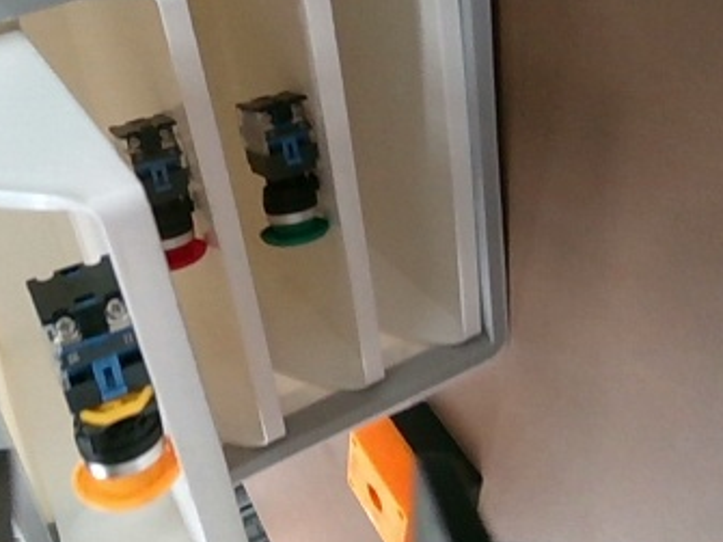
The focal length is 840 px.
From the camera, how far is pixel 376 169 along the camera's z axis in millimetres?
501

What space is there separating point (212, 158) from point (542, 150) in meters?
0.163

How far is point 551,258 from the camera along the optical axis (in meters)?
0.446

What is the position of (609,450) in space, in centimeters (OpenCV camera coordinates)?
(12.8, 9.3, 46.5)

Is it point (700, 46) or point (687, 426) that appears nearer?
point (700, 46)

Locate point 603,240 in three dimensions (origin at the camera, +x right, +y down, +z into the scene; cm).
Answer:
(11.1, -1.5, 40.5)

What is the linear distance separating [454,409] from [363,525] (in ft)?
1.171

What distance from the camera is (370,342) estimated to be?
18.59 inches

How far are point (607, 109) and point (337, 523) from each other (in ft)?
2.466

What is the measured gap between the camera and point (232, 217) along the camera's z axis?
381 mm

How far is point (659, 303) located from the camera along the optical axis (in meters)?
0.387

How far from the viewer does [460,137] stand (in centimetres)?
43.8

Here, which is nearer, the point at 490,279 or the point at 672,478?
the point at 672,478

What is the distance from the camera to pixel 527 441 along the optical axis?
53.9cm

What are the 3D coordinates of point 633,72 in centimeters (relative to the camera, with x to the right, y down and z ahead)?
(11.0, -8.1, 34.8)

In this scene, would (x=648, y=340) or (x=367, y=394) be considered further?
(x=367, y=394)

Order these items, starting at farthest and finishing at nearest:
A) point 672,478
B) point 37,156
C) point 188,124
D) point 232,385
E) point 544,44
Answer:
point 232,385 > point 672,478 > point 544,44 > point 188,124 > point 37,156

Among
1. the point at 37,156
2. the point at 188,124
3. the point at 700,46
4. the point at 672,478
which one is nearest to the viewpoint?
the point at 37,156

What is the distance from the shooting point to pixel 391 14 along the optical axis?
1.399 ft

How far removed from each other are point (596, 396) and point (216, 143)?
0.239m

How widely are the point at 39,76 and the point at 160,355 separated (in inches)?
4.53

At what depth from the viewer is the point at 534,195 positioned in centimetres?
43.9
